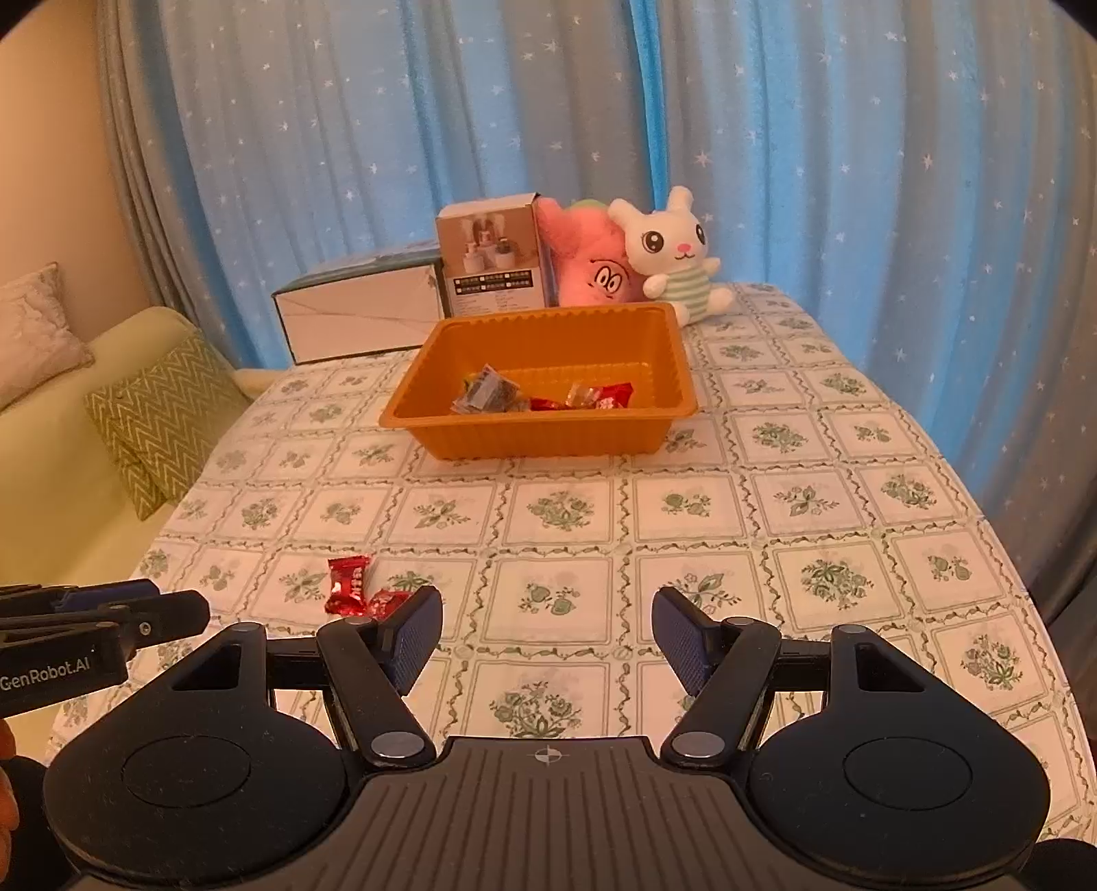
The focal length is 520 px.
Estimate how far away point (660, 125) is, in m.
0.674
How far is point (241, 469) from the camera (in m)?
0.523
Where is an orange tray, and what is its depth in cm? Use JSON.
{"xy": [549, 436], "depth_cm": 44.0}
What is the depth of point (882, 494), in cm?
36.8
